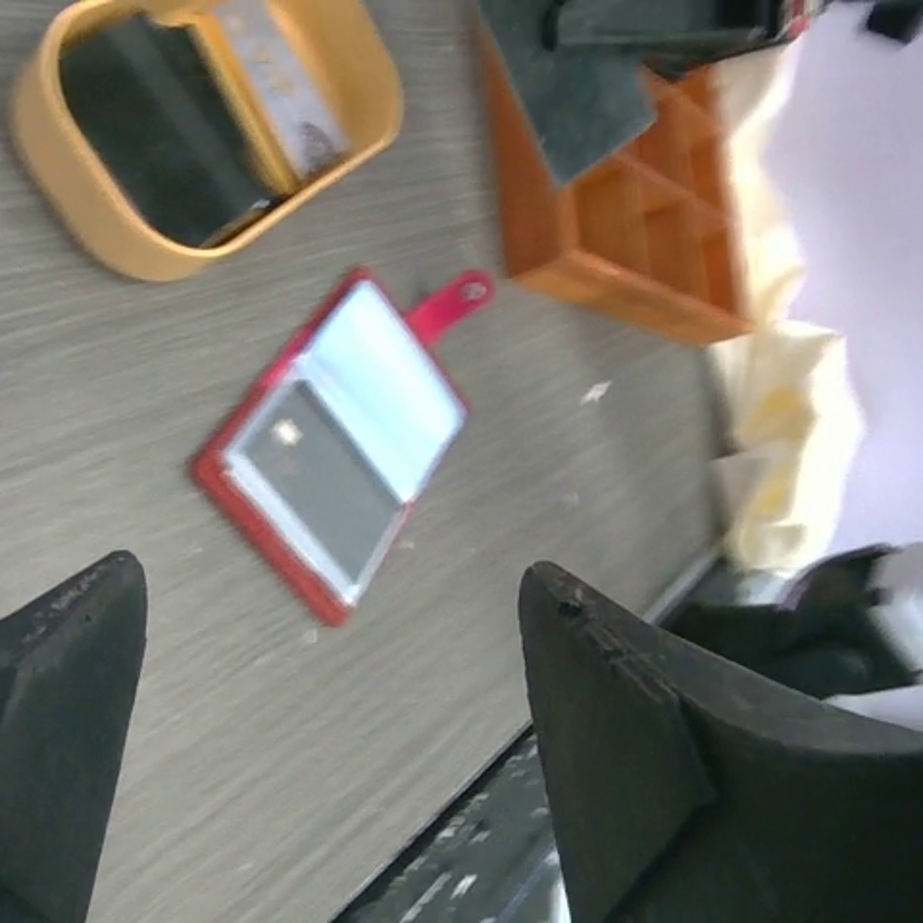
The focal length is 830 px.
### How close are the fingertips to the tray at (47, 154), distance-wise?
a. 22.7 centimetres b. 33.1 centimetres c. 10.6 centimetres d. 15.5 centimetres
a

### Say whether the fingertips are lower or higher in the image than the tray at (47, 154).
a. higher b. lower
b

